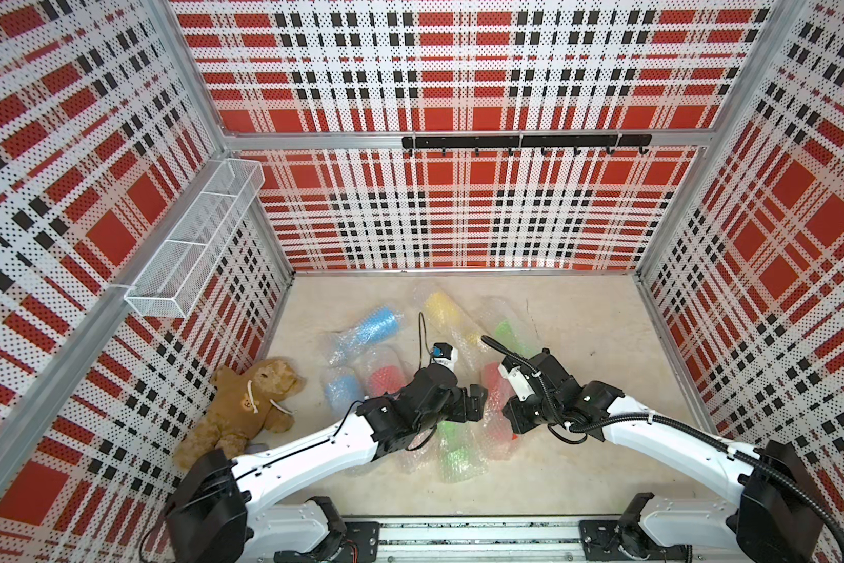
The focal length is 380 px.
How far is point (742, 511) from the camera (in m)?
0.424
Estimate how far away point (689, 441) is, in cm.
48.0
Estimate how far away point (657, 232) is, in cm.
115.1
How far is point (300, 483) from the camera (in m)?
0.475
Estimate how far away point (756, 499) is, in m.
0.404
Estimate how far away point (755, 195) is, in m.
0.822
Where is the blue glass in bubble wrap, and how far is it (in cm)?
(382, 321), 101.0 cm
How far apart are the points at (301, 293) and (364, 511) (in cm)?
69.7
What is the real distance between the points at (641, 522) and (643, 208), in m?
0.835
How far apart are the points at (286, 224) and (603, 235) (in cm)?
97.9
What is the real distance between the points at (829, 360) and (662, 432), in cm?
42.6
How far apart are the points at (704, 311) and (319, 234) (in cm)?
111.4
